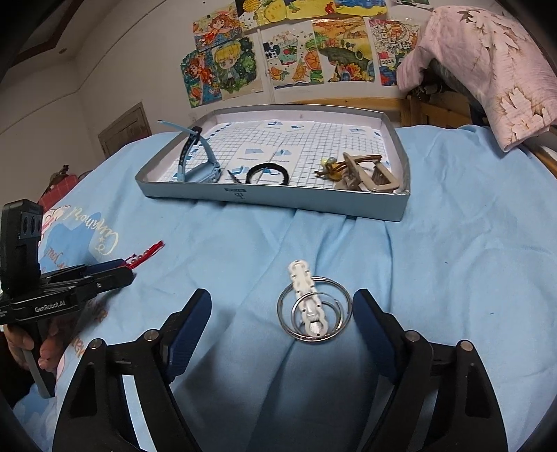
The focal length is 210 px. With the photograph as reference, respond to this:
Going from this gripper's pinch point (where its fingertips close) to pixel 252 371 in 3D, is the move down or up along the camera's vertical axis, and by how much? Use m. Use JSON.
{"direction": "down", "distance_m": 0.034}

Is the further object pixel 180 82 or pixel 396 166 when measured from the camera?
pixel 180 82

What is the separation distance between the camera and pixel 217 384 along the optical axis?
89 mm

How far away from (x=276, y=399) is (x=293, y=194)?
0.159 meters

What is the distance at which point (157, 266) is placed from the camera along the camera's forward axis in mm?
178

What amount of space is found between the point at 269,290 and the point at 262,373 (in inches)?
2.23

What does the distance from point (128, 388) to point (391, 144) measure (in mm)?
369

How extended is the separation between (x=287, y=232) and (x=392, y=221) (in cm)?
9.5

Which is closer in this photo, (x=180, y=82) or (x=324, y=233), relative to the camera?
(x=324, y=233)

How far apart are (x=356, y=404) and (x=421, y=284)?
0.075m

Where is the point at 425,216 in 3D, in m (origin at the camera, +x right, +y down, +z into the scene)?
(0.128, -0.016, 0.157)

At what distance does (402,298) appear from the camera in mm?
102

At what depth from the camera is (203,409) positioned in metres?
0.076

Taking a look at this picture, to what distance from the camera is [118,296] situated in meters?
0.148

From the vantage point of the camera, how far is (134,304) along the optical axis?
0.141 meters

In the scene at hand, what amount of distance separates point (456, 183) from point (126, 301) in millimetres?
331

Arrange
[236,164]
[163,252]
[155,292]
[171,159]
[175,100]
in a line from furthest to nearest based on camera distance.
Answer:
[175,100]
[171,159]
[236,164]
[163,252]
[155,292]

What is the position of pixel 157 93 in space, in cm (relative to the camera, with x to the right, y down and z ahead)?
(-84.0, -96.4, 104.7)

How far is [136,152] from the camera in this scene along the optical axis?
33.9cm

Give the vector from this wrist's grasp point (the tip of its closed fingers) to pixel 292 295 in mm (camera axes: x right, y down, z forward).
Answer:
(6, 1, 1)

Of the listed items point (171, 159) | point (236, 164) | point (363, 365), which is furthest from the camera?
point (171, 159)

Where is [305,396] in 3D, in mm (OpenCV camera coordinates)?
(12, 76, 79)

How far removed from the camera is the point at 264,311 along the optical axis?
4.92 inches

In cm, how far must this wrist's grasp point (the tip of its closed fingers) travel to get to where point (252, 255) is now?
5.2

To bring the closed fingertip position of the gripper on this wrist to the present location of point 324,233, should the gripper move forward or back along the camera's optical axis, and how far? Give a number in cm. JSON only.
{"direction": "forward", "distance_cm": 4.4}

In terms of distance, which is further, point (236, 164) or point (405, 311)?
point (236, 164)

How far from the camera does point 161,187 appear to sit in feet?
0.783
